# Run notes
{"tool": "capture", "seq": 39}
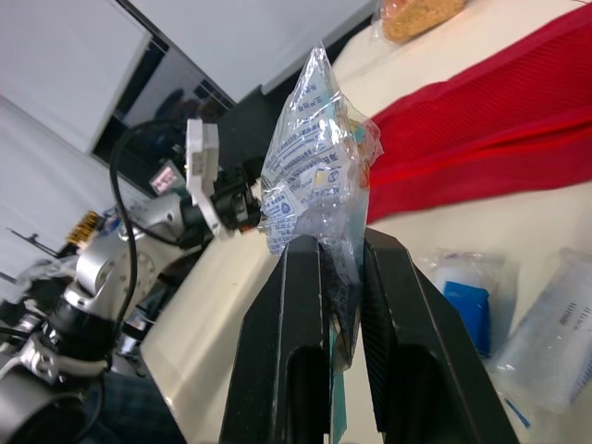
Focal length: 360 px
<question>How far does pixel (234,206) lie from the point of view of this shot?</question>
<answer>33 cm.</answer>
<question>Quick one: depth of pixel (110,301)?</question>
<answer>33 cm.</answer>
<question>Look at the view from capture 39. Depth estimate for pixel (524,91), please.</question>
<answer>29 cm.</answer>
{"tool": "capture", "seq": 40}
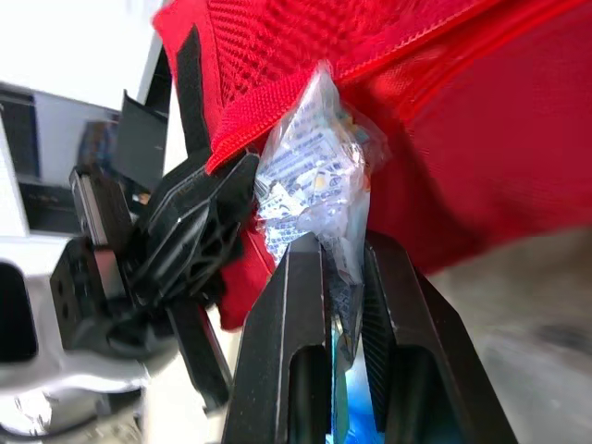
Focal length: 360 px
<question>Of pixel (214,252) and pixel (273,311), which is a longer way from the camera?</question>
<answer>Pixel (214,252).</answer>
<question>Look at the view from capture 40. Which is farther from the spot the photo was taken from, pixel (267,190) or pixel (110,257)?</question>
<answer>Pixel (110,257).</answer>
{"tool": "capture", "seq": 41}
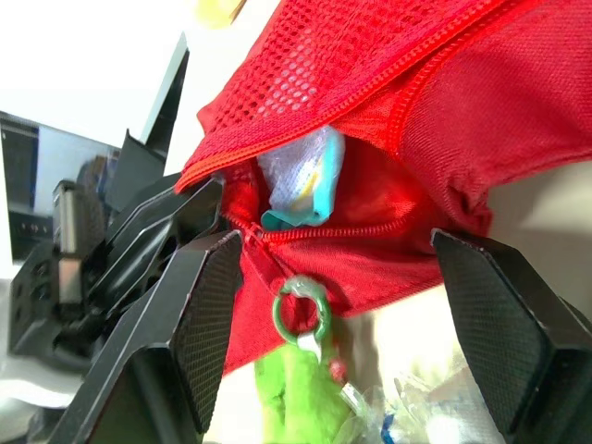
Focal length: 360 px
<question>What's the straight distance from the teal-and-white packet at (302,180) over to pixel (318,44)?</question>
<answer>4 cm.</answer>
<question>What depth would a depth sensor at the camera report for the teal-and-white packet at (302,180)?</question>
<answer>13 cm.</answer>
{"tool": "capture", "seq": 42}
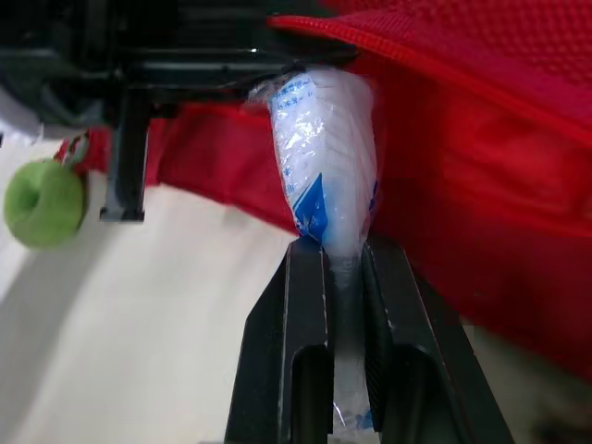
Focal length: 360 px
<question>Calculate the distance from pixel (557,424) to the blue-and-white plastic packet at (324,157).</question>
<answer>9 cm.</answer>
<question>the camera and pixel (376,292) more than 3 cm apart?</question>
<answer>Yes.</answer>
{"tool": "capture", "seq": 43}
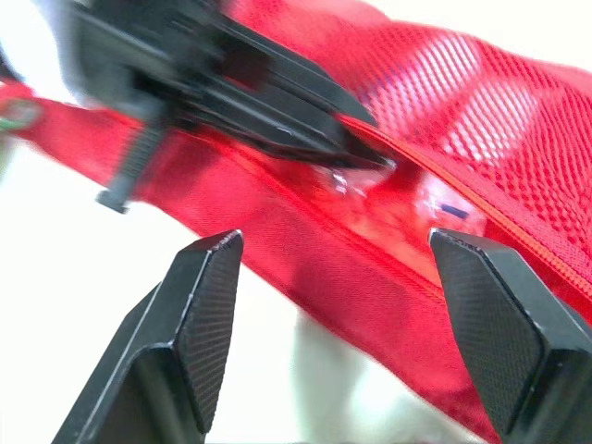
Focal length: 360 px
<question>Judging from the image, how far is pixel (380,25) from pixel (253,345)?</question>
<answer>16 cm.</answer>
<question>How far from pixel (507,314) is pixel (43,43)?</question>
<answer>13 cm.</answer>
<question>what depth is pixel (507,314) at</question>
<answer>6 cm.</answer>
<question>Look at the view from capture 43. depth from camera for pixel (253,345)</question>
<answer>14 cm.</answer>
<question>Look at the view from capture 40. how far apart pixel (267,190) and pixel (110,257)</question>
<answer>7 cm.</answer>
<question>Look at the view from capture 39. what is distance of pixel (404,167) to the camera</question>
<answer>35 cm.</answer>
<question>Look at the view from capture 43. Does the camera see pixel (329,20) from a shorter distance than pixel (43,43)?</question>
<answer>No.</answer>
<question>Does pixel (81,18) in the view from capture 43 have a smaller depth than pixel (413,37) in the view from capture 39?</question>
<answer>Yes.</answer>
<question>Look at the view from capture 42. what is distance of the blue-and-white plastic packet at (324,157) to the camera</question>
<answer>8 cm.</answer>
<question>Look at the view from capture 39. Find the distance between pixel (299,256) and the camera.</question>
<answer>8 cm.</answer>
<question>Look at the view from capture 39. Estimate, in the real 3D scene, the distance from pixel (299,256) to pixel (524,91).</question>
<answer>31 cm.</answer>
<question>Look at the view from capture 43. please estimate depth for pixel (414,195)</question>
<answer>14 cm.</answer>
